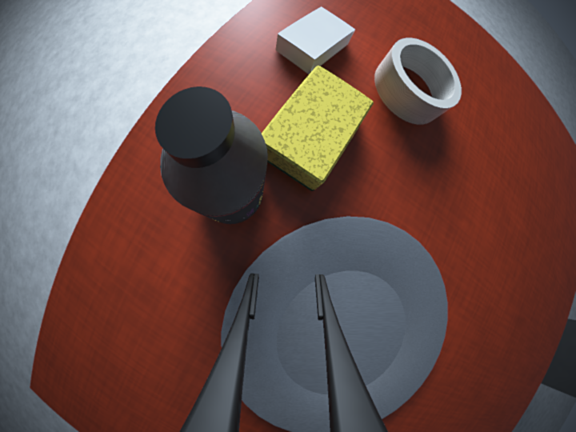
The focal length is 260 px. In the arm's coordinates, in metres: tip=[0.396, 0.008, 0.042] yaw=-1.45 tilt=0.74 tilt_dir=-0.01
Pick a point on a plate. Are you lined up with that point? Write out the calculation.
Plate: pixel (370, 309)
Spot straight below the gripper: (275, 261)
Offset right in the image ≈ 0.096 m
Offset up in the image ≈ -0.051 m
Image right, in the arm's axes = (cos(yaw), sin(yaw)) = (cos(-1.45), sin(-1.45)) = (0.121, -0.993)
Image up, in the arm's axes = (-sin(yaw), cos(yaw)) = (0.993, 0.121)
Move = offset right × image right + offset up × image up = 0.096 × (0.121, -0.993) + (-0.051) × (0.993, 0.121) = (-0.039, -0.101) m
Target = tip + move = (0.396, 0.008) + (-0.039, -0.101) = (0.357, -0.093) m
Distance to move = √((-0.039)² + (-0.101)²) = 0.108 m
Lined up (within 0.02 m)? 0.108 ≥ 0.02, so no
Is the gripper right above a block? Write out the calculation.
Block: pixel (314, 39)
Spot straight below the gripper: (275, 261)
Offset right in the image ≈ 0.035 m
Offset up in the image ≈ 0.228 m
Image right, in the arm's axes = (cos(yaw), sin(yaw)) = (cos(-1.45), sin(-1.45)) = (0.121, -0.993)
Image up, in the arm's axes = (-sin(yaw), cos(yaw)) = (0.993, 0.121)
Move = offset right × image right + offset up × image up = 0.035 × (0.121, -0.993) + 0.228 × (0.993, 0.121) = (0.231, -0.007) m
Target = tip + move = (0.396, 0.008) + (0.231, -0.007) = (0.627, 0.001) m
Distance to move = √(0.231² + (-0.007)²) = 0.231 m
Lined up (within 0.02 m)? 0.231 ≥ 0.02, so no
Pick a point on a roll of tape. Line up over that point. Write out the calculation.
Roll of tape: pixel (406, 93)
Spot straight below the gripper: (275, 261)
Offset right in the image ≈ 0.129 m
Offset up in the image ≈ 0.168 m
Image right, in the arm's axes = (cos(yaw), sin(yaw)) = (cos(-1.45), sin(-1.45)) = (0.121, -0.993)
Image up, in the arm's axes = (-sin(yaw), cos(yaw)) = (0.993, 0.121)
Move = offset right × image right + offset up × image up = 0.129 × (0.121, -0.993) + 0.168 × (0.993, 0.121) = (0.182, -0.108) m
Target = tip + move = (0.396, 0.008) + (0.182, -0.108) = (0.578, -0.100) m
Distance to move = √(0.182² + (-0.108)²) = 0.212 m
Lined up before moving (within 0.02 m)? 0.212 ≥ 0.02, so no
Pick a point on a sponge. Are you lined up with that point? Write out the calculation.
Sponge: pixel (314, 127)
Spot straight below the gripper: (275, 261)
Offset right in the image ≈ 0.029 m
Offset up in the image ≈ 0.114 m
Image right, in the arm's axes = (cos(yaw), sin(yaw)) = (cos(-1.45), sin(-1.45)) = (0.121, -0.993)
Image up, in the arm's axes = (-sin(yaw), cos(yaw)) = (0.993, 0.121)
Move = offset right × image right + offset up × image up = 0.029 × (0.121, -0.993) + 0.114 × (0.993, 0.121) = (0.117, -0.015) m
Target = tip + move = (0.396, 0.008) + (0.117, -0.015) = (0.513, -0.007) m
Distance to move = √(0.117² + (-0.015)²) = 0.118 m
Lined up (within 0.02 m)? 0.118 ≥ 0.02, so no
